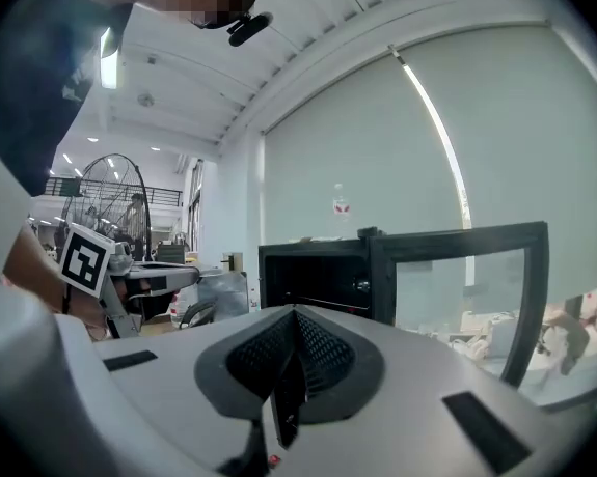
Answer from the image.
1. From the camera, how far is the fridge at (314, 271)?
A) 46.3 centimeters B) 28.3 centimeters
A)
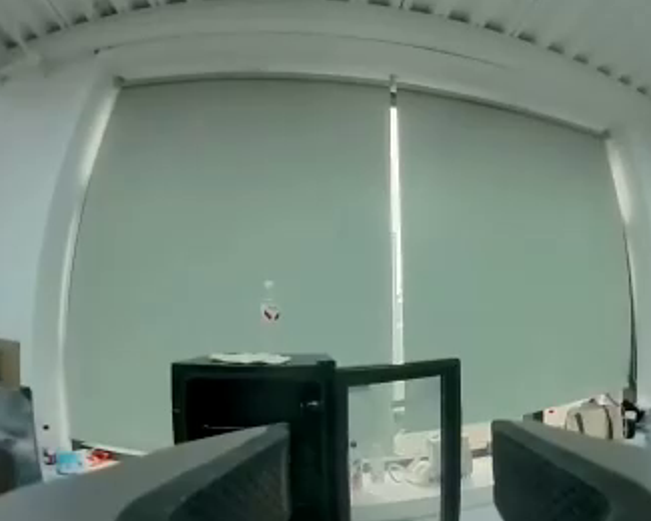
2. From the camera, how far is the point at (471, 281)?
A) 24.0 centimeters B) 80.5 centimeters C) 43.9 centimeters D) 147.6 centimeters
D)
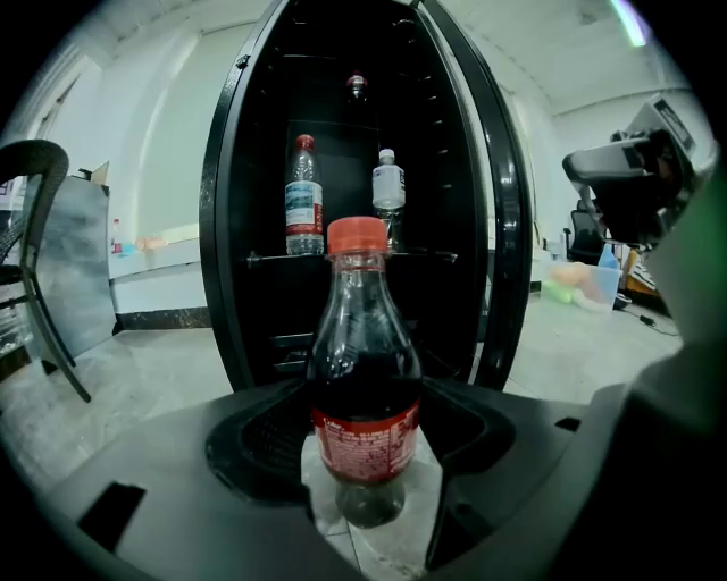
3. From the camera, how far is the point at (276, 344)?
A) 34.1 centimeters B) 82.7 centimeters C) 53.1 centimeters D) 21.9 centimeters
D)
